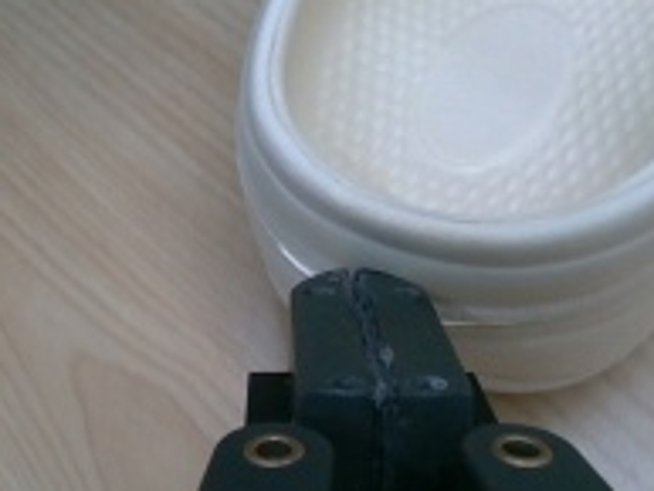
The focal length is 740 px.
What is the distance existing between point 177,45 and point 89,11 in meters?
0.034

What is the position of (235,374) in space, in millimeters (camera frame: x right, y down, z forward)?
(-20, 27, 155)

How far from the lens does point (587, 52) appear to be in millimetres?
145

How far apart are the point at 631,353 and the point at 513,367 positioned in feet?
0.138

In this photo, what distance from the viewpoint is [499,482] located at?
68 millimetres

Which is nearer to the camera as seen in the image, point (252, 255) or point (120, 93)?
point (252, 255)

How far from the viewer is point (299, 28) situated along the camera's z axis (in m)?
0.138

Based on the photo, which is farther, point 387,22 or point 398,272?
point 387,22

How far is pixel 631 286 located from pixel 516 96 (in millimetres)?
49

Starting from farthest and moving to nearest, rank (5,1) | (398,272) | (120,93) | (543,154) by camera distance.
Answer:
(5,1) > (120,93) > (543,154) > (398,272)

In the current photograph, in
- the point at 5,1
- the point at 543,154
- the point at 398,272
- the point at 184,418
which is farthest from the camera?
the point at 5,1

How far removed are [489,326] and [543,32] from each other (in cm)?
7.2

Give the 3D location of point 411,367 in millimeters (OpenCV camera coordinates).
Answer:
(9, 14, 83)

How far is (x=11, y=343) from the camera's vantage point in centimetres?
16.5

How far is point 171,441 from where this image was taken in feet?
0.488

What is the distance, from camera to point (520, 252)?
0.096 meters

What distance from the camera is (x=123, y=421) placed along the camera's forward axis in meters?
0.152

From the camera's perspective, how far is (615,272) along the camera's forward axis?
0.100 metres

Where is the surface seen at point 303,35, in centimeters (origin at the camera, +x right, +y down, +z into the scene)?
(-0.5, -3.9, 13.9)

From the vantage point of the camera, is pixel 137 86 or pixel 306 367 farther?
pixel 137 86

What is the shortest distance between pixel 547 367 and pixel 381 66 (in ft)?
0.220

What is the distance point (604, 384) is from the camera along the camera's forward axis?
0.476 ft
